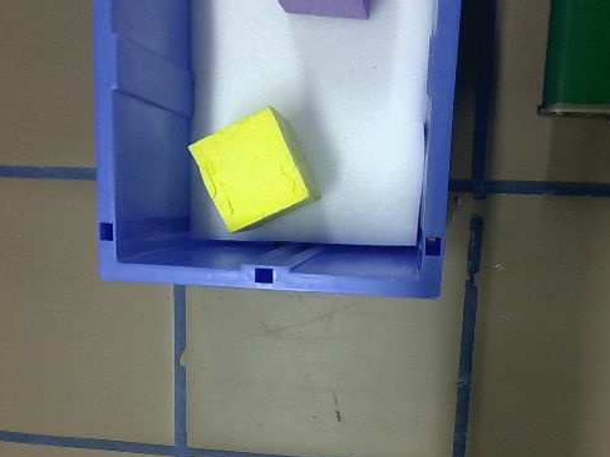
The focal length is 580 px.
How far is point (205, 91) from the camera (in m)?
0.42
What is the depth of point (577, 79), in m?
0.35
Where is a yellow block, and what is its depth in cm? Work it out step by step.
Location: (252, 168)
Edges: (233, 122), (274, 218)
Apparent size = √((274 - 233)² + (218 - 122)²) = 104 px
Actual size ≈ 6.4 cm
Depth = focal length · actual size / apparent size = 580 · 6.4 / 104 = 35.7 cm
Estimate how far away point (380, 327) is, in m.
0.47
